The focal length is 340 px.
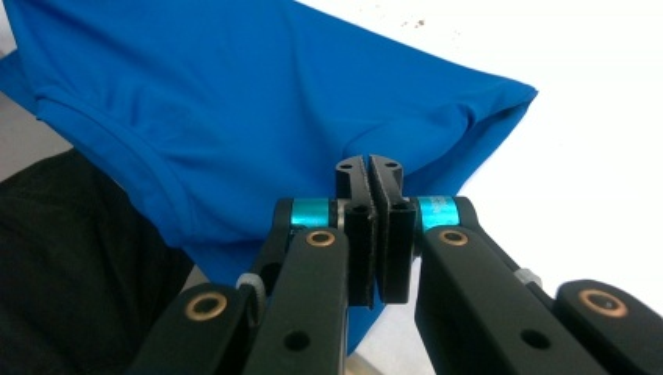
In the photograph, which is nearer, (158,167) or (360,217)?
(360,217)

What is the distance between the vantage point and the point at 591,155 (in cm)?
19.9

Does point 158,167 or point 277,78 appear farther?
point 277,78

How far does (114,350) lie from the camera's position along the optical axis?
0.29m

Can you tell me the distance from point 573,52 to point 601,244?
0.566ft

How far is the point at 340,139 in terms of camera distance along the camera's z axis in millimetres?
200

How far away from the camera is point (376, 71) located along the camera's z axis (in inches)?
9.70

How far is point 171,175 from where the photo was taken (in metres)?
0.18

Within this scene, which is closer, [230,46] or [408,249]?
[408,249]

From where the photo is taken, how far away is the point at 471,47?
0.875 feet

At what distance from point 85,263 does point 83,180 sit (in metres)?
0.10

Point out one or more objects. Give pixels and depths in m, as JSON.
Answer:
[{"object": "blue cloth", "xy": [258, 94], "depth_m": 0.228}]

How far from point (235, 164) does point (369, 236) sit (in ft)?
0.41

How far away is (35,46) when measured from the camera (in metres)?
0.22

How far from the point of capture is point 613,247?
0.16 m

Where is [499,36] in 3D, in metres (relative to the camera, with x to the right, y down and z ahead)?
(0.138, -0.123, 0.276)

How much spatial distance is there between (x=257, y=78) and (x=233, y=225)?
116mm

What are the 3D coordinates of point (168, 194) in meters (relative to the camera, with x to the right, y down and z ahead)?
(-0.085, 0.004, 0.177)
